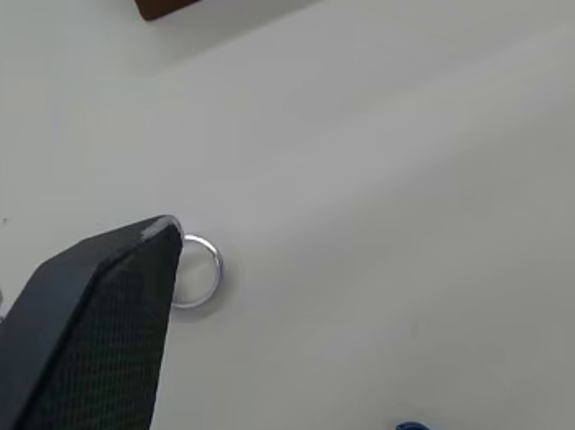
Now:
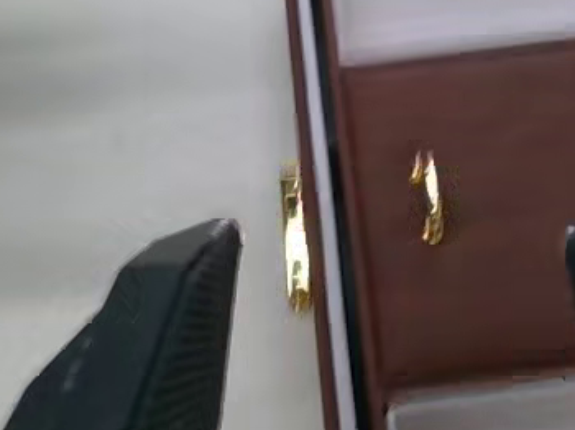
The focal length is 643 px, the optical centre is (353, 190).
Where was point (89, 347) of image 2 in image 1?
on the gripper
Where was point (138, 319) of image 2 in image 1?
on the gripper
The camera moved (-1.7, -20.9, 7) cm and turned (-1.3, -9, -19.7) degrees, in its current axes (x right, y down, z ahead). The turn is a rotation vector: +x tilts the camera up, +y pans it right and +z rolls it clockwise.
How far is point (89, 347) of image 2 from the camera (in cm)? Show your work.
Match in image 1: it moves with the camera, so can't triangulate
Depth ≈ 6.4 cm
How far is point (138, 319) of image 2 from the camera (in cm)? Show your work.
Match in image 1: it moves with the camera, so can't triangulate
Depth ≈ 6.7 cm
